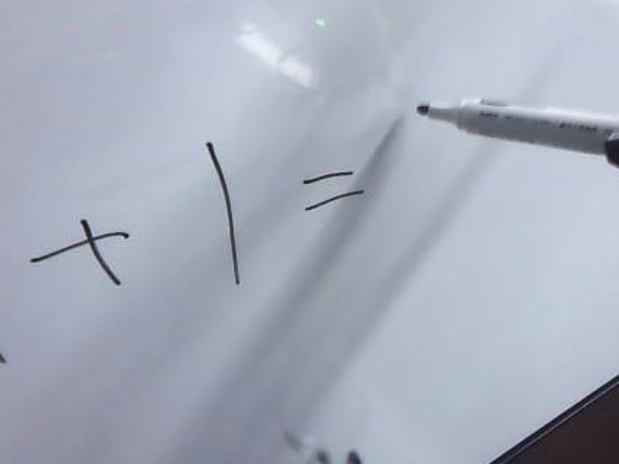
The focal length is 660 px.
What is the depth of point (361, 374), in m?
0.379
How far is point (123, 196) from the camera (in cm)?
24.8
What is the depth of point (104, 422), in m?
0.289
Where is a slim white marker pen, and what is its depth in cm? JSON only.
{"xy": [568, 130], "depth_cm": 25.6}
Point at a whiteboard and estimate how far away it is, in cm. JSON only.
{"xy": [127, 15], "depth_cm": 22.0}
